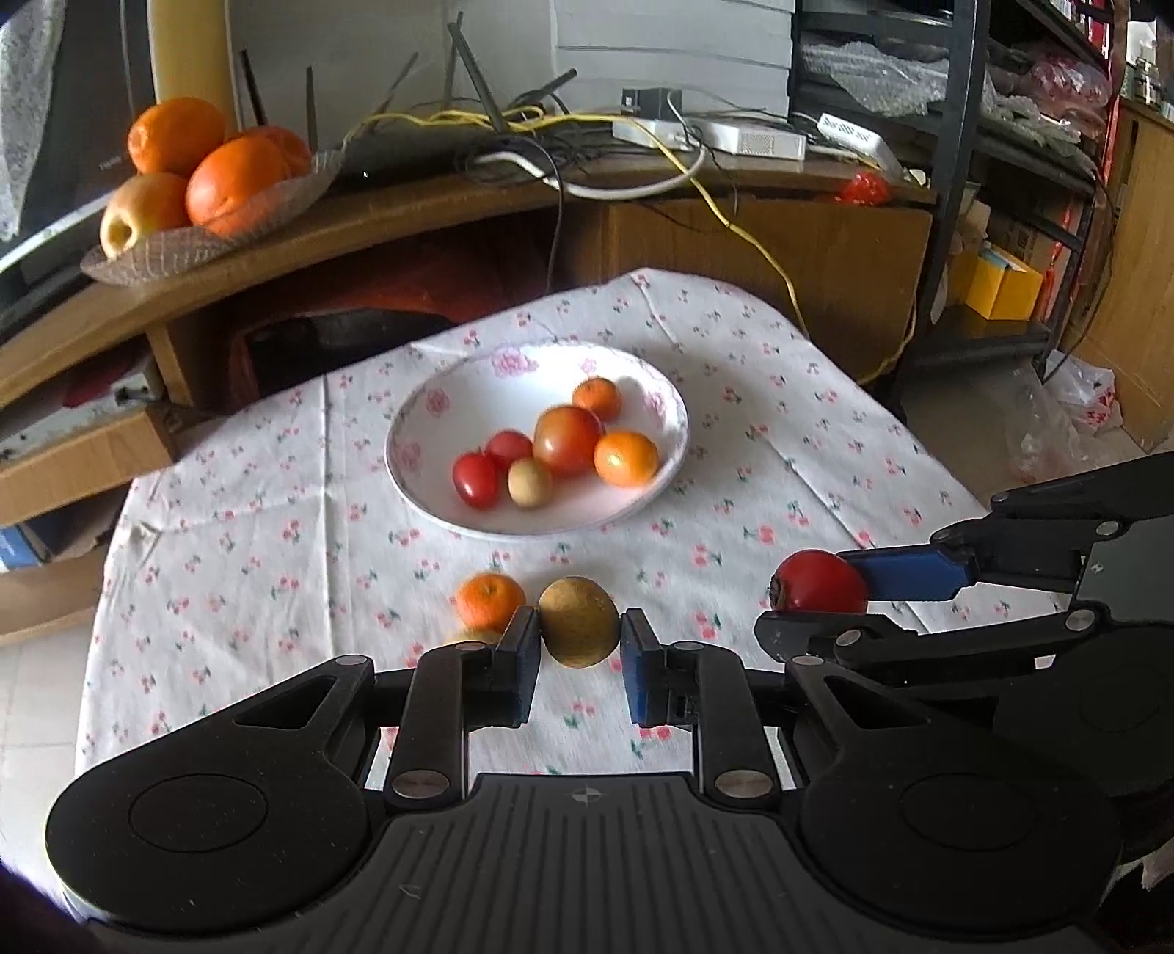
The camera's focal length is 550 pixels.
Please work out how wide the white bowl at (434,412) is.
18.0 cm.
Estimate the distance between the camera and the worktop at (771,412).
37.6 cm.
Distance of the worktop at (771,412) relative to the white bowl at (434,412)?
23.6 cm.
